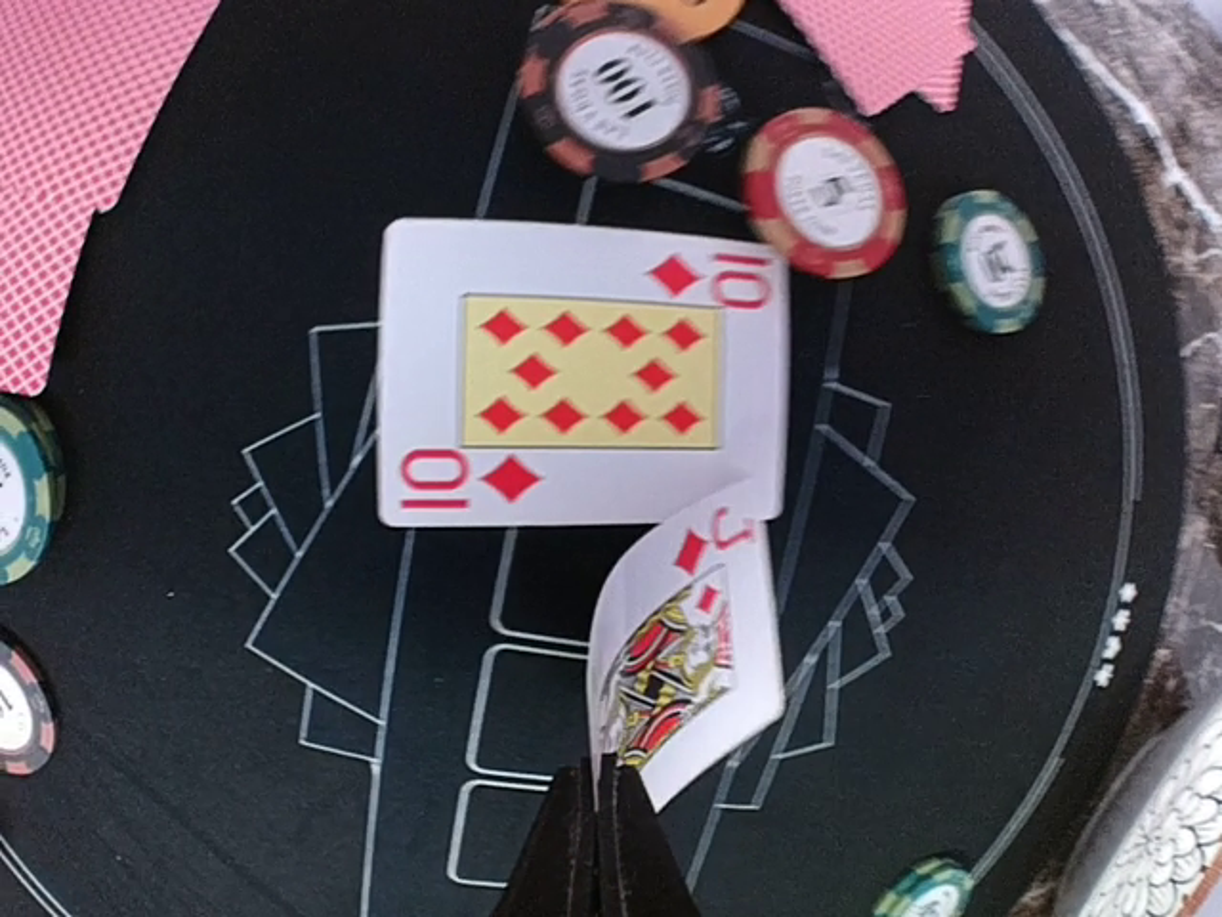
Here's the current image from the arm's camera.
approx. length of the card deck seen at (579, 373): 9 cm
estimated width of the card deck seen at (579, 373): 6 cm
the card deck seen at (579, 373) camera depth: 13 cm
